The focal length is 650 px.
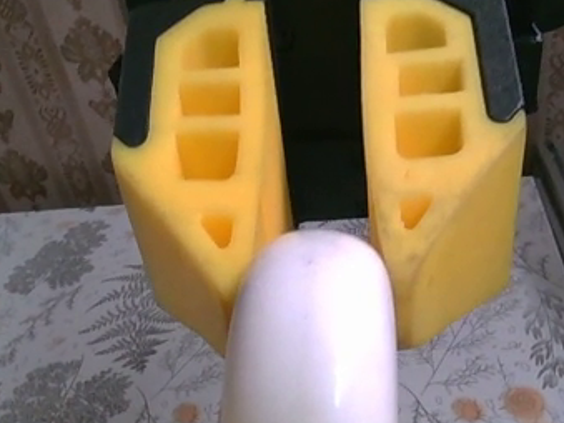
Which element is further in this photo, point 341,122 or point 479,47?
point 341,122

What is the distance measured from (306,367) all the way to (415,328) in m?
0.032

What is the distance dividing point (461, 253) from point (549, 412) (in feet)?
1.228

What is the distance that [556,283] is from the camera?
20.52 inches

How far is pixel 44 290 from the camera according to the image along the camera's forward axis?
636mm

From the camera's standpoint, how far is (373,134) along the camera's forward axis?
4.06 inches

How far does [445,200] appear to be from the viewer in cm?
9.3

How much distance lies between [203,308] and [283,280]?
0.027 meters

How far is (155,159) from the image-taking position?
0.345ft

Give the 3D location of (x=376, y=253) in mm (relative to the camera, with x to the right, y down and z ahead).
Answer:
(13, 6, 86)

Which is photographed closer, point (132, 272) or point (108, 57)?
point (132, 272)

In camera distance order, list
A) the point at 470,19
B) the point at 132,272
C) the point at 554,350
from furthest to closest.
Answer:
the point at 132,272, the point at 554,350, the point at 470,19

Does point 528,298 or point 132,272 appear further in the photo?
point 132,272

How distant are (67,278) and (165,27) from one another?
56.4 cm

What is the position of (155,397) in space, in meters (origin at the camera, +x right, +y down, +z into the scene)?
(-0.096, 0.141, 0.488)

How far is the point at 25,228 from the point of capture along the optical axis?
748 mm

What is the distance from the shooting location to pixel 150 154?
106 mm

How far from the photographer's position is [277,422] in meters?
0.065

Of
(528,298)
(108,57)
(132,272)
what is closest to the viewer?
(528,298)

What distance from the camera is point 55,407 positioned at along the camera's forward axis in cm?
49.8

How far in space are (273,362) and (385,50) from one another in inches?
2.60

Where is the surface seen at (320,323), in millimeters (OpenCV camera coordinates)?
(4, 12, 69)

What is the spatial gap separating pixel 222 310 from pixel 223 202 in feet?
0.054
